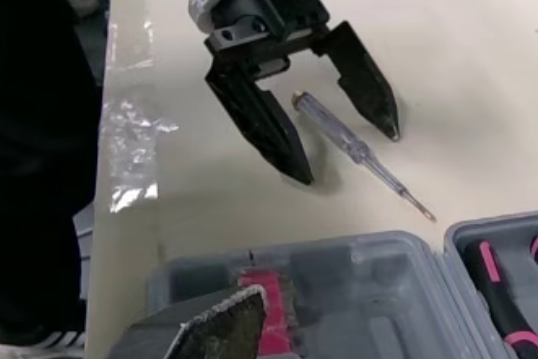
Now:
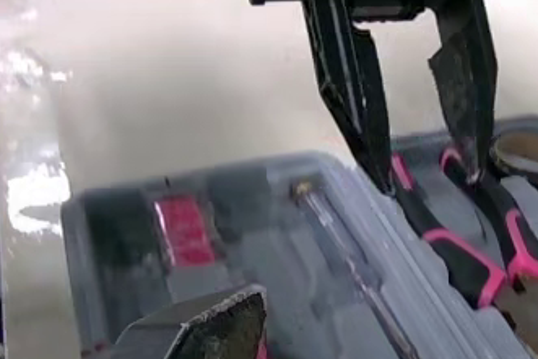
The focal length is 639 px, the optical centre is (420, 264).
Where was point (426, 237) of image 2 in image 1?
[510, 340]
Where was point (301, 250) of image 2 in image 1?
[378, 342]
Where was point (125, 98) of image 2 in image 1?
[223, 155]
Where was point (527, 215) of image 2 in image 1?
out of view
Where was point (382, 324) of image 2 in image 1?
out of view
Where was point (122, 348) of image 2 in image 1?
on the gripper
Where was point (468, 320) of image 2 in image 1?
out of view
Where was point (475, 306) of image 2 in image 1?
out of view
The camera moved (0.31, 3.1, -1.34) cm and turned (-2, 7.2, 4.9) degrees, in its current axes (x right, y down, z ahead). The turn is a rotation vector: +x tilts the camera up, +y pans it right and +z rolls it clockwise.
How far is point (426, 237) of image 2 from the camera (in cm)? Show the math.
Match in image 1: (510, 340)
Lens distortion: small
Without the rotation = (510, 340) rotated by (2, -7.2, -4.9) degrees = (434, 312)
Parallax in y = 312 - 237 = 75 px
Pixels from centre = 312 - 264 = 48 px
Depth = (focal length * move down - pixels from centre * move ahead) / parallax = (639 * 3.1 - 48 * (-1.34)) / 75 = (1980.9 - (-64.32)) / 75 = 2045.22 / 75 = 27.3 cm
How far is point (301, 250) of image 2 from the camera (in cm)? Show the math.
Match in image 1: (378, 342)
Lens distortion: small
Without the rotation = (378, 342) rotated by (2, -7.2, -4.9) degrees = (303, 327)
Parallax in y = 327 - 250 = 77 px
Pixels from centre = 327 - 264 = 63 px
Depth = (focal length * move down - pixels from centre * move ahead) / parallax = (639 * 3.1 - 63 * (-1.34)) / 77 = (1980.9 - (-84.42)) / 77 = 2065.32 / 77 = 26.8 cm
